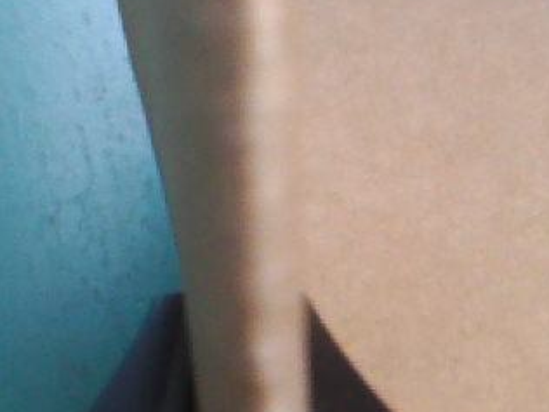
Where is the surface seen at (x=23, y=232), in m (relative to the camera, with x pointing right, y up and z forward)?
(-0.096, -0.010, 0.325)

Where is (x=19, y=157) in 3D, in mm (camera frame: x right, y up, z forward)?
(-98, 19, 328)

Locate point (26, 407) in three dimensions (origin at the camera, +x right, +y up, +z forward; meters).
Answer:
(-0.091, -0.074, 0.319)

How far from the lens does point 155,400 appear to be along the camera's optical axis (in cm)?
9.0

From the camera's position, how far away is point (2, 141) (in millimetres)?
327

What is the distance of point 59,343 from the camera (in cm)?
32.3

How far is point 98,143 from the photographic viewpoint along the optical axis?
1.092 ft

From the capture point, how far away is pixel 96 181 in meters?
0.33

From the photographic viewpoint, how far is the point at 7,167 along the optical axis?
0.33 metres

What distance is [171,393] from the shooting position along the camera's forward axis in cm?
9.0

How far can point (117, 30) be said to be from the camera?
33.9cm

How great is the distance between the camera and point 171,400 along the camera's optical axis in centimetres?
8.9
